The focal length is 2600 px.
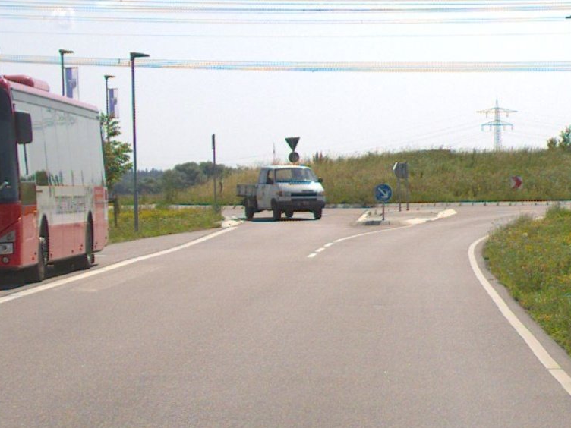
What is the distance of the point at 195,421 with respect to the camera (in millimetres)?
16077

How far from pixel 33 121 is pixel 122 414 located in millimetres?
21071

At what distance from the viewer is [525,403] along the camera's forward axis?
57.7 ft

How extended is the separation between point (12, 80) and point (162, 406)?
20.6m

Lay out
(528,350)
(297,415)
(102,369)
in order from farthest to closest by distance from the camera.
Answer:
(528,350)
(102,369)
(297,415)

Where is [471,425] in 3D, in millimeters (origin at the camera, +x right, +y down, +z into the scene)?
(1143, 1293, 15960)

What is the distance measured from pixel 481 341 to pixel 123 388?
6.04 metres

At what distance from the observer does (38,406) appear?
1723cm

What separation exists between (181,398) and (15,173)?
820 inches

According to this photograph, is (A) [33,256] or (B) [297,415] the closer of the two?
(B) [297,415]

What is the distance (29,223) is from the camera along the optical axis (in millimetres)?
37107

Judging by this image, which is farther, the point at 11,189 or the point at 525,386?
the point at 11,189

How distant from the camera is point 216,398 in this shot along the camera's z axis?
58.3 feet

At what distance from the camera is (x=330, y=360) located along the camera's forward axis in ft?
69.9

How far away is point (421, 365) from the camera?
2105 cm

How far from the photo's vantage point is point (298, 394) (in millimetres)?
18066

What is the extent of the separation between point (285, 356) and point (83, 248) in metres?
19.9

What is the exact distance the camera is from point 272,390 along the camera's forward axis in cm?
1863

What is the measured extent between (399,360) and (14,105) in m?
16.9

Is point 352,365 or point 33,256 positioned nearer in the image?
point 352,365

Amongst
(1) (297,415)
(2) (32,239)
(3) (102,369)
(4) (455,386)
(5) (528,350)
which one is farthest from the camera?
(2) (32,239)

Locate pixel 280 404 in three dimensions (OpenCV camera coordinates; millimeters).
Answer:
(-31, 1263, 17405)

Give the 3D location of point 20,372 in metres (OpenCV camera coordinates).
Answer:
(-2.05, 1.22, 20.31)
